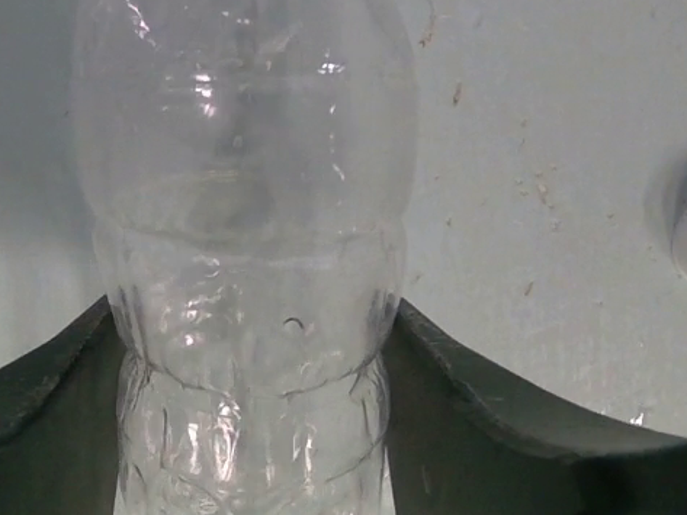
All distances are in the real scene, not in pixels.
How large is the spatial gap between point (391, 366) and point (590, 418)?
0.157 feet

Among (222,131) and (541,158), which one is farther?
(541,158)

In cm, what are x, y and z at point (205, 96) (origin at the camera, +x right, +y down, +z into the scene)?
(-3.2, -3.7, 13.9)

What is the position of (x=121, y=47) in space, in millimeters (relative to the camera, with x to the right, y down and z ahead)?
(-51, -48, 137)

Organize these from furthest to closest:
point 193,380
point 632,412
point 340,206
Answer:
point 632,412
point 340,206
point 193,380

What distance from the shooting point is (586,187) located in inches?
7.40

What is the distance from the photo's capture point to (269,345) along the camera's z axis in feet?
0.438

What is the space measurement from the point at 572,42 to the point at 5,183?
0.497 ft

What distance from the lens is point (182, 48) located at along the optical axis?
137 millimetres

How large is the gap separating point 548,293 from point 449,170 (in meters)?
0.052

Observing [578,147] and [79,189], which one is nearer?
[79,189]

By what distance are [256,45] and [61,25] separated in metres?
0.045

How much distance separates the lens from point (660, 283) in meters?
0.206

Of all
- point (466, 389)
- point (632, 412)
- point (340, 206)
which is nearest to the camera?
point (466, 389)

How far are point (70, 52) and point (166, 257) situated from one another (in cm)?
5.3

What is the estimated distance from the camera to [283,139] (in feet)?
0.476

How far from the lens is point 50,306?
0.154 m

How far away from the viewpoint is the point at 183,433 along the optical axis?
0.428 feet

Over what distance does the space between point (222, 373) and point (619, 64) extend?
13.6cm

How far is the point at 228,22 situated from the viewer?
0.452ft

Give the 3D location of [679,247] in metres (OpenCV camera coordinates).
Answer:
(0.100, -0.003, 0.201)

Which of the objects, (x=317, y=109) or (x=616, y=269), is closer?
(x=317, y=109)

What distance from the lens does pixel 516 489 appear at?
0.071 meters
